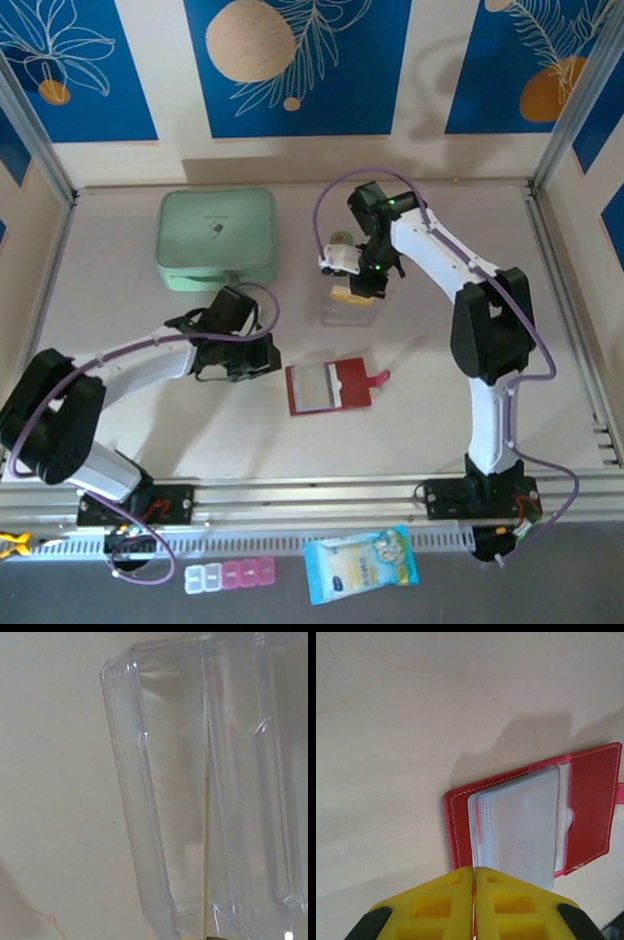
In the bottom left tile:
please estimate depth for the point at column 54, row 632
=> 165mm.
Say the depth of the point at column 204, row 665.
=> 161mm.
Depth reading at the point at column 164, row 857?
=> 178mm.
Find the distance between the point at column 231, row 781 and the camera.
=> 168mm.
